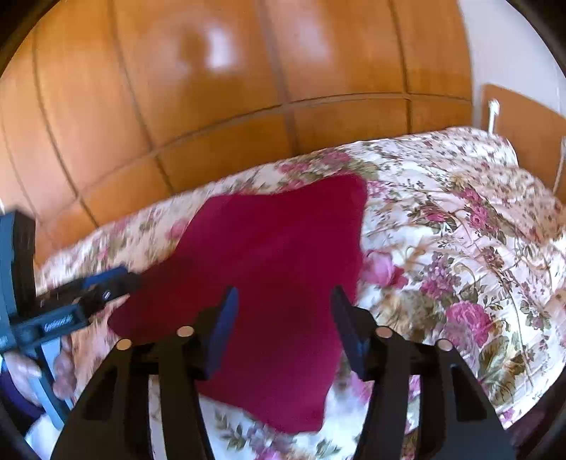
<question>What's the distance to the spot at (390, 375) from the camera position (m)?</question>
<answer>0.050 m</answer>
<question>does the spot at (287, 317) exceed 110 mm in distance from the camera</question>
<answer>yes</answer>
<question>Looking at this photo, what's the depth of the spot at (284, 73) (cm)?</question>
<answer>44.2 cm</answer>
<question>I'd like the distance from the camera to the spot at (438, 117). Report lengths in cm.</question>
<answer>53.6 cm</answer>
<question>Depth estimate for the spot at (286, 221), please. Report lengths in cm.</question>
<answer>21.9 cm</answer>
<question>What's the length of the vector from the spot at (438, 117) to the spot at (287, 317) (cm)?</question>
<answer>82.6 cm</answer>
